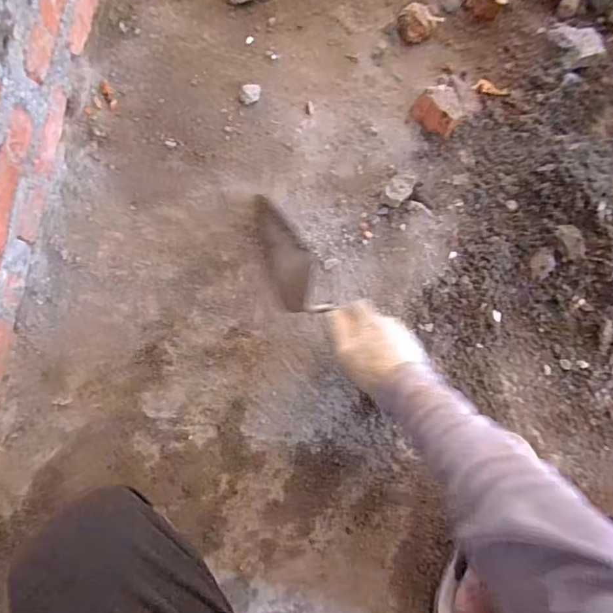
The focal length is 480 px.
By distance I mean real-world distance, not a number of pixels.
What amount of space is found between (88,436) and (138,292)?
0.606ft

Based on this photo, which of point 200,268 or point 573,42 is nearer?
point 200,268

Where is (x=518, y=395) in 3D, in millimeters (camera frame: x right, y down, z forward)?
(287, 121, 650)

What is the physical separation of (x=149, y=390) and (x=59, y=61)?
0.391 meters

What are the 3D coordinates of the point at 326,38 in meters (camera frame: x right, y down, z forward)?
(0.028, -0.379, 0.685)

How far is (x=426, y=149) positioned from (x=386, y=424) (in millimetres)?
383

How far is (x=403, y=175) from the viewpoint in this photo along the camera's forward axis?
2.189ft

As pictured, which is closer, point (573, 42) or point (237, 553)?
point (237, 553)

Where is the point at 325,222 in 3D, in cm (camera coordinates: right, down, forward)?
(2.6, -11.4, 65.6)

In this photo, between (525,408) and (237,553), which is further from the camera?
(525,408)

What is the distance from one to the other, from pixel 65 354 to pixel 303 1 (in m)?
0.578

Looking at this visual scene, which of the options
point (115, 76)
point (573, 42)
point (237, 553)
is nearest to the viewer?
point (237, 553)

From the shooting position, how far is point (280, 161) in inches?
25.72

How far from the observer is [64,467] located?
56.0cm

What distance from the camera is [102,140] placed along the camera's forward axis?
620 millimetres

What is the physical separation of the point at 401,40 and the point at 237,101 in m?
0.259

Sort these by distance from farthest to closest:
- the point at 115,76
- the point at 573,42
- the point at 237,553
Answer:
the point at 573,42
the point at 115,76
the point at 237,553

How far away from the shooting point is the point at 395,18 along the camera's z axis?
703 mm

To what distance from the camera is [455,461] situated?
0.394 m

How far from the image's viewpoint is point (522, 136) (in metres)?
0.692

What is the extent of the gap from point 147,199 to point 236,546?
44.8 centimetres

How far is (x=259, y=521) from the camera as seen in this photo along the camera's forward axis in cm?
57.9

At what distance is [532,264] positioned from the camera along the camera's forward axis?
66.2 centimetres
